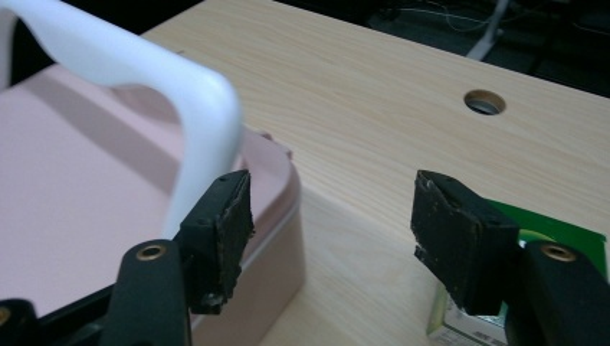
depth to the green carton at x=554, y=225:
8.0 inches
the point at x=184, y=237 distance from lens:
2.7 inches
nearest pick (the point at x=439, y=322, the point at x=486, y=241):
the point at x=486, y=241
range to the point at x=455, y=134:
14.1 inches
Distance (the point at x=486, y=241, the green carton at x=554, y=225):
7.2 inches
